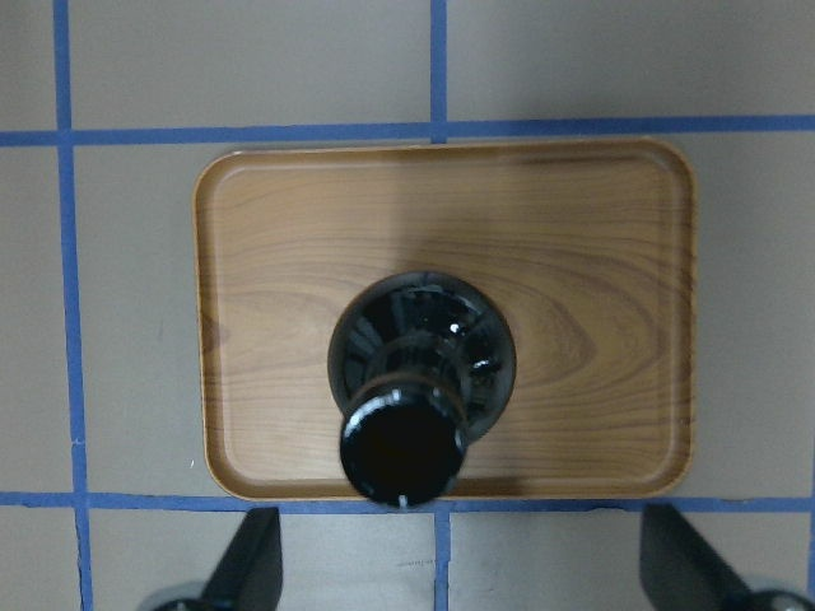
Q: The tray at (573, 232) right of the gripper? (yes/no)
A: yes
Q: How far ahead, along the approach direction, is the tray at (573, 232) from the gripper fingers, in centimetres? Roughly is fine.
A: about 22cm
